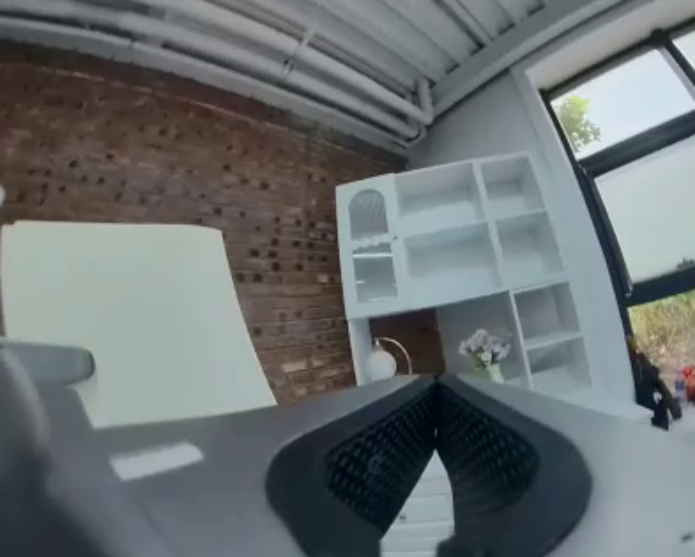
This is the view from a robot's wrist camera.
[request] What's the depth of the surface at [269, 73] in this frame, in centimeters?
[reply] approximately 119 cm
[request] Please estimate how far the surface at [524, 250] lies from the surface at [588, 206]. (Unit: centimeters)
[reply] approximately 54 cm
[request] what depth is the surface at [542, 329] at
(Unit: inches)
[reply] approximately 43 in
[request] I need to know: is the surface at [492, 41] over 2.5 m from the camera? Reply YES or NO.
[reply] NO
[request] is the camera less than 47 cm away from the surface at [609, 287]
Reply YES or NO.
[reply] NO
